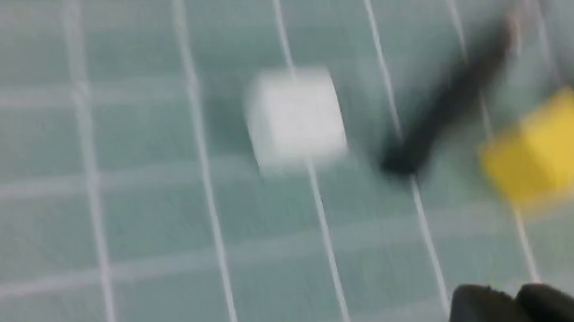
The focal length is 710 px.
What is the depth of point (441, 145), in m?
0.356
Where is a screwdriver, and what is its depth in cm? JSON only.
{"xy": [447, 100], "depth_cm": 36.2}
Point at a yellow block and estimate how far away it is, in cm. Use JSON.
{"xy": [546, 148], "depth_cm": 32.4}
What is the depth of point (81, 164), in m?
0.312
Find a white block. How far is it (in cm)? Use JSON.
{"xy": [295, 116], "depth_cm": 31.0}
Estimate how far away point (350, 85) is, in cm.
35.7
